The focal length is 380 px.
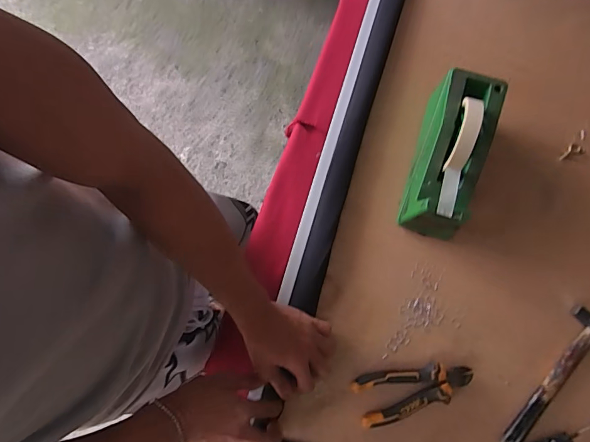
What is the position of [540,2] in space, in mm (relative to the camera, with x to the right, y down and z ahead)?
(403, -358, 625)

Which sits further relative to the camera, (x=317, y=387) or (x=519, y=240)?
(x=519, y=240)

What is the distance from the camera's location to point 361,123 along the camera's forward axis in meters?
0.600

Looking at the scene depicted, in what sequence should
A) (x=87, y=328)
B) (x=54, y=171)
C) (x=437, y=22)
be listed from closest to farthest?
(x=54, y=171), (x=87, y=328), (x=437, y=22)

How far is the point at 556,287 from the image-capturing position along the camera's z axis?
1.735ft

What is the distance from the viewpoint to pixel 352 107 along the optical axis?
61.3 cm

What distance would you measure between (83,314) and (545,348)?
544mm

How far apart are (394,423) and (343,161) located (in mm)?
365

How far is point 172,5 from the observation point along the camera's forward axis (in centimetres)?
155.7

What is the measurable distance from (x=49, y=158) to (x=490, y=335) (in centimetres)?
53.6

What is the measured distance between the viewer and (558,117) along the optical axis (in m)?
0.579

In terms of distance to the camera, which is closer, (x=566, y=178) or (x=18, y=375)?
(x=18, y=375)

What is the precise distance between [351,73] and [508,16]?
275 mm

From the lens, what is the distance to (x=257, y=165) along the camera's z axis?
1407 millimetres

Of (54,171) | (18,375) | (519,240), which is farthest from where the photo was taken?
(519,240)

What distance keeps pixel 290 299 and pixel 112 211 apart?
0.256 meters

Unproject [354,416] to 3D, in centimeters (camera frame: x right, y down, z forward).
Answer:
(7.5, 24.8, 48.5)

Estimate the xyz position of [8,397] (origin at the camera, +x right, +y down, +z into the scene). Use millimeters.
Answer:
(-170, 105, 227)

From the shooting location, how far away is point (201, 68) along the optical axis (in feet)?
4.912

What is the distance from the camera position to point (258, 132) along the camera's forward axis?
4.732 ft

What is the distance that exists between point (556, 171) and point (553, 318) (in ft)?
0.702

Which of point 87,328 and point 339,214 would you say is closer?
point 87,328

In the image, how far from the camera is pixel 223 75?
1.490m
